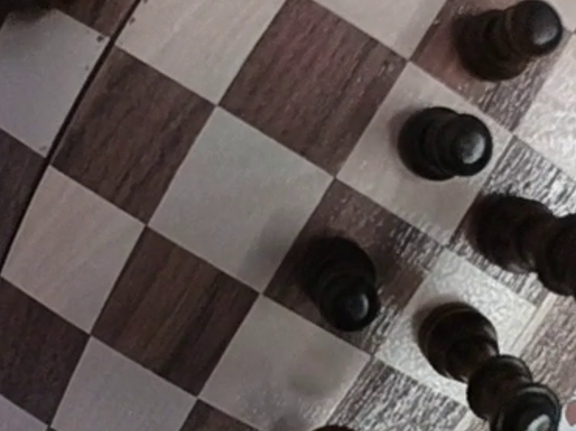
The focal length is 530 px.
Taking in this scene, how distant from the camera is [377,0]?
0.358 ft

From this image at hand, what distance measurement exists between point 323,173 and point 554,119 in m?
0.06

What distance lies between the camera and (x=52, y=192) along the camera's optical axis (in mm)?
115

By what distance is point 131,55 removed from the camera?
0.365 feet

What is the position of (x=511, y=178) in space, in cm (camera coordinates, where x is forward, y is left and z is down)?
(11.4, -5.1, -0.9)

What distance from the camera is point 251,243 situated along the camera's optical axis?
0.381ft

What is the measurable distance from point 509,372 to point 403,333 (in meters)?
0.04

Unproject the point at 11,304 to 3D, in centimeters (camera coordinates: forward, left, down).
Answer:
(11.8, 6.9, 2.1)

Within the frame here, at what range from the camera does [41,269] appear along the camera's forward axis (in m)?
0.12

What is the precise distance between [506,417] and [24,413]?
116mm

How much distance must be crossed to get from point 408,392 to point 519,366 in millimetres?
42

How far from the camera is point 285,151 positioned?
0.11 m

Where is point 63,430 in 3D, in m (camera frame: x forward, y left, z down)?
(0.122, 0.060, 0.055)

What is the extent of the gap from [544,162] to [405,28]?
44 mm

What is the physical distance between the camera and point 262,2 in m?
0.11

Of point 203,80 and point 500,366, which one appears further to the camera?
point 203,80

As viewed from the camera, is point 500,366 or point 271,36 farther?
point 271,36

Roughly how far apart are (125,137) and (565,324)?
0.11 meters

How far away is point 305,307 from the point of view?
0.12 metres

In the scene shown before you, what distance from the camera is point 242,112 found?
113 millimetres
